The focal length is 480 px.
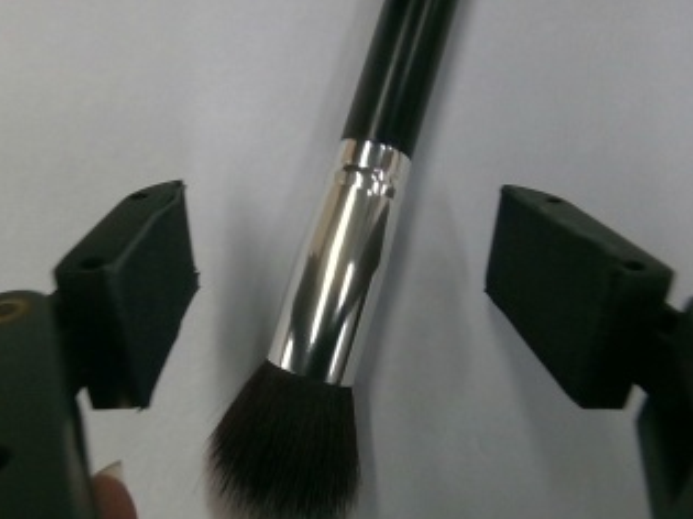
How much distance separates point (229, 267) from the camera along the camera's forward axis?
11.8cm

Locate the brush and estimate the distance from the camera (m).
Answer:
(339, 271), 0.102 m

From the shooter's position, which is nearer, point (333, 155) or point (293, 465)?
point (293, 465)

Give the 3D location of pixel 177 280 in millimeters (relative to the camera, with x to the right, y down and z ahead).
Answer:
(-33, 4, 90)

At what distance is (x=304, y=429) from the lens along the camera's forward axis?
92 millimetres

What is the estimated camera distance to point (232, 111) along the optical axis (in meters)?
0.120

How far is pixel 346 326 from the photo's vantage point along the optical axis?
101 mm

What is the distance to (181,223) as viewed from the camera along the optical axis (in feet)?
0.304

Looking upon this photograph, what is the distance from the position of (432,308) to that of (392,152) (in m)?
0.038

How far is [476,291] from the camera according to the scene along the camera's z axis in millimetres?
116

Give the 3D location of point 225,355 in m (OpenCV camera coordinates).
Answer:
(-0.030, 0.024, 0.116)

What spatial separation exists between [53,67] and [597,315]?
0.140 m

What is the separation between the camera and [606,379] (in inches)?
3.10

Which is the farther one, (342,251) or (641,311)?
(342,251)

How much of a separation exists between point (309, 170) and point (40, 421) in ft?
0.271

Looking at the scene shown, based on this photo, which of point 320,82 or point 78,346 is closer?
point 78,346

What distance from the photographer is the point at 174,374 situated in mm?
116

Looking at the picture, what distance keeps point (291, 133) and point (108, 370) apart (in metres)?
0.072
